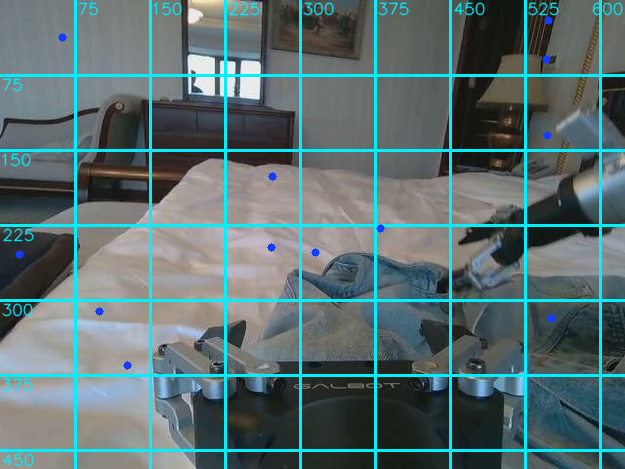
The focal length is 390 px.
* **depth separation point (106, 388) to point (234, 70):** 3.00 m
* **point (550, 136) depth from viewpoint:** 2.45 m
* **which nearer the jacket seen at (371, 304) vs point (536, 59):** the jacket seen at (371, 304)
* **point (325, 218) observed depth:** 0.88 m
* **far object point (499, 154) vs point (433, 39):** point (433, 39)
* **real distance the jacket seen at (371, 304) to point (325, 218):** 0.51 m
